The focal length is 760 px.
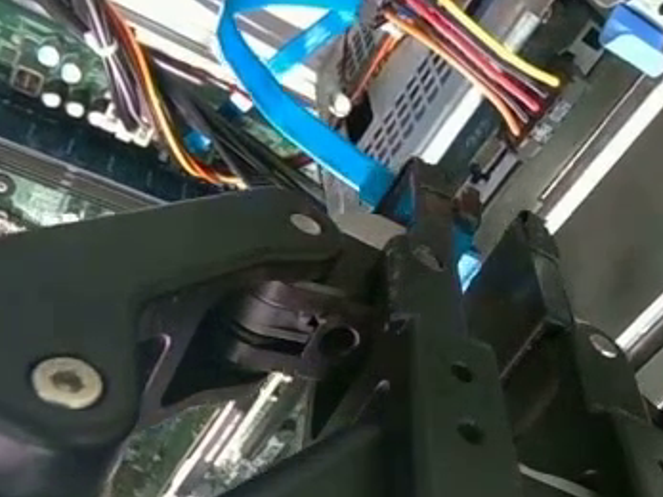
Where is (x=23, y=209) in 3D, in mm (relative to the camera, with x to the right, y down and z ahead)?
(-137, -17, 356)

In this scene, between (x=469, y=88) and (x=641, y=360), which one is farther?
(x=641, y=360)

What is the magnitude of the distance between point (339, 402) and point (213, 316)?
0.023m

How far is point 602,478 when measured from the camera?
0.305 feet

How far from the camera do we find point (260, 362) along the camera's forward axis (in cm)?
11.2

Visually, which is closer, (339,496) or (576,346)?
(339,496)

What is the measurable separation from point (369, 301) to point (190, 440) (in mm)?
263

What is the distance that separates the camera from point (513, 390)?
0.128 m

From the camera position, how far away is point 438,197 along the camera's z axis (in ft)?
0.475

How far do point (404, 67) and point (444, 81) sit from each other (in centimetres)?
3.5

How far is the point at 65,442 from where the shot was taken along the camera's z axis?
68 mm

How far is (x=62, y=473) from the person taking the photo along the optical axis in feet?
0.227

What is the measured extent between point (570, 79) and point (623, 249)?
95mm

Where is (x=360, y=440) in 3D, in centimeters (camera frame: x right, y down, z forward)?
(0.3, 2.1, 8.4)

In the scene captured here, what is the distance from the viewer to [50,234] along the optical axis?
0.297 ft

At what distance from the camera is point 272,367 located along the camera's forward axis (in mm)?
112

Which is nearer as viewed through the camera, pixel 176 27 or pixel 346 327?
pixel 346 327
